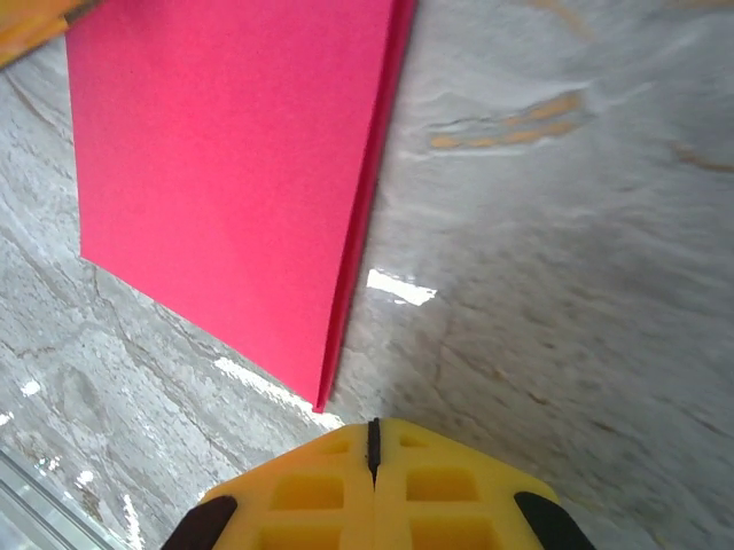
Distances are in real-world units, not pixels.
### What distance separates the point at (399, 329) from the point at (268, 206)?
Roughly 3.7 cm.

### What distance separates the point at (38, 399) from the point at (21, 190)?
Roughly 9.9 cm.

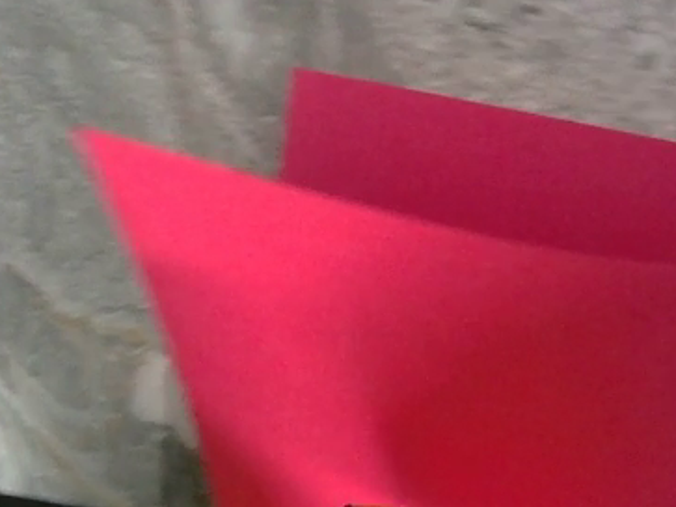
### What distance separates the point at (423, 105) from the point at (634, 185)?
Roughly 3.1 cm.

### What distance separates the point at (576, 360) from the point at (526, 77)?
Roughly 3.6 cm.

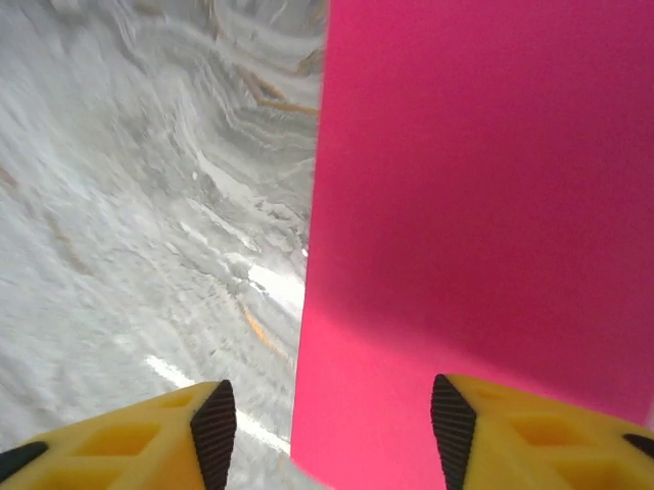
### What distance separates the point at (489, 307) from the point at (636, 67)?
Roughly 6.3 cm.

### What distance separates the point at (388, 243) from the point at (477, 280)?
Roughly 2.6 cm.

